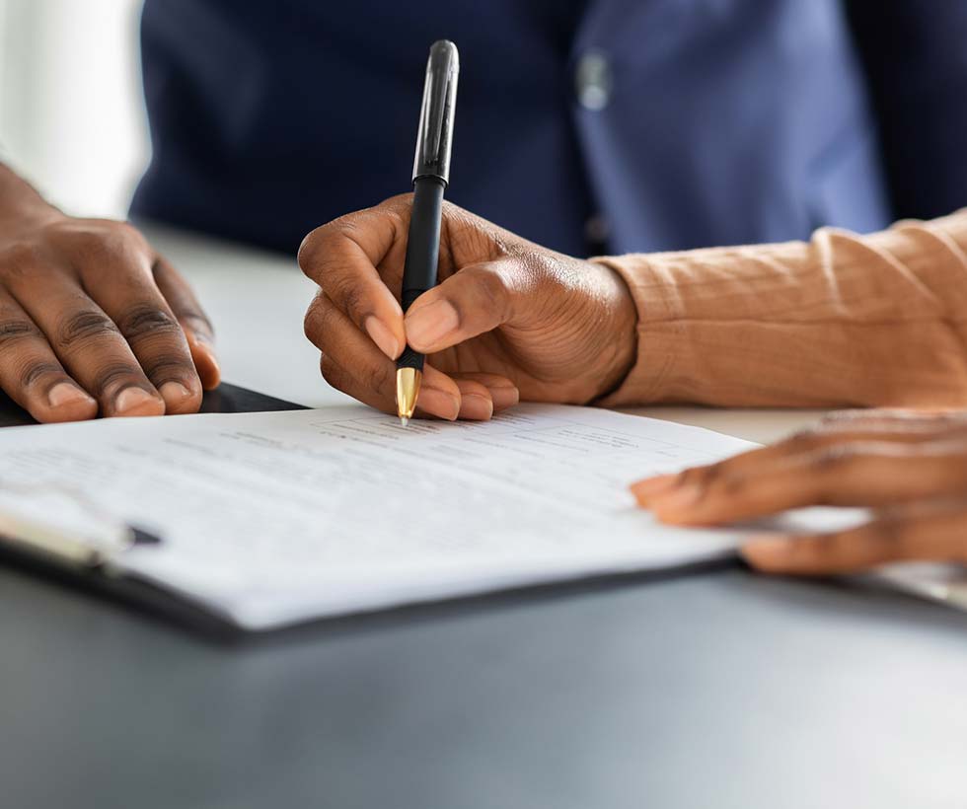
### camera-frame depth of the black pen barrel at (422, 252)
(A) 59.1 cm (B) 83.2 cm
A

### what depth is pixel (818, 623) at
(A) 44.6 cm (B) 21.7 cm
A

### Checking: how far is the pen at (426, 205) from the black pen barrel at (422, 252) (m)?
0.020 m

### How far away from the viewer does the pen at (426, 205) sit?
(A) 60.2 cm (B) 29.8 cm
A

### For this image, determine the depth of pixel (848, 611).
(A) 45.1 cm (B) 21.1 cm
A

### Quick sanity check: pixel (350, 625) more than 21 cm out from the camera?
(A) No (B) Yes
B

